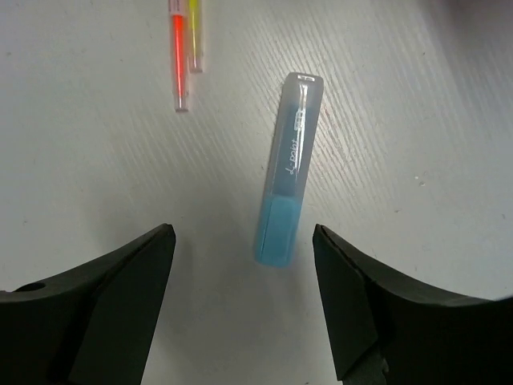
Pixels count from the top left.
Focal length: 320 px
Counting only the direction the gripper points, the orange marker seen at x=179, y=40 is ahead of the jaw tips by 4 inches.
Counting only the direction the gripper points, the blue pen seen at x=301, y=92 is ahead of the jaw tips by 3 inches.
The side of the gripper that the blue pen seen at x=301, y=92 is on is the right.
